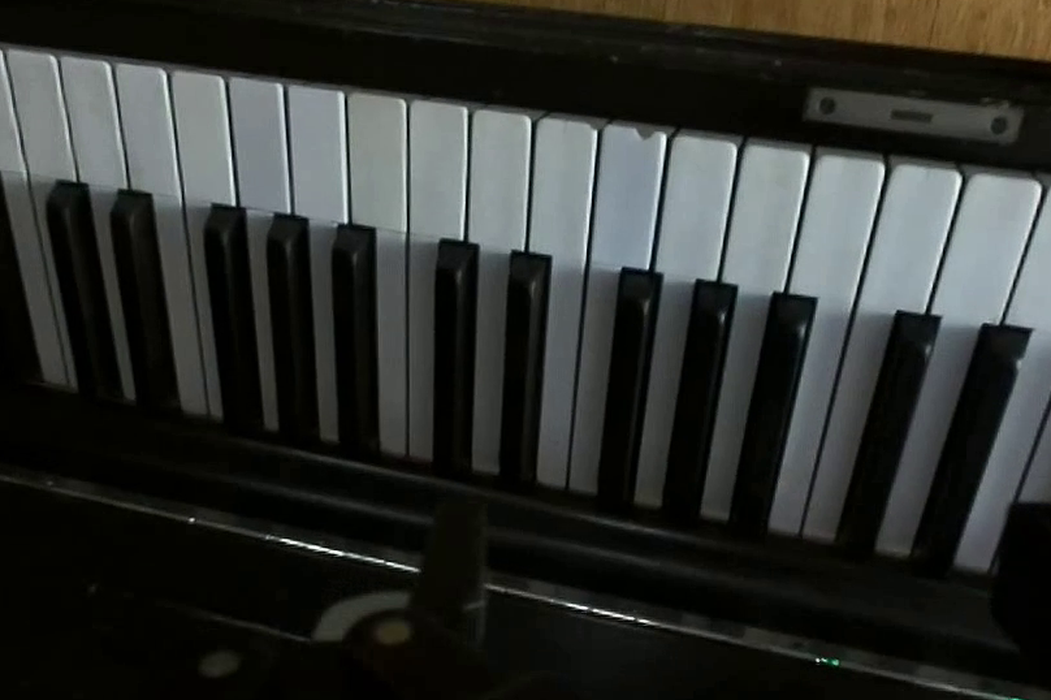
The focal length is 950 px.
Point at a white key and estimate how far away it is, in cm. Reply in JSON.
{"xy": [998, 198], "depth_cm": 30.2}
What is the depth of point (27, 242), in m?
0.401
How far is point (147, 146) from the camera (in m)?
0.368
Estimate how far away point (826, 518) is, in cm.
36.9
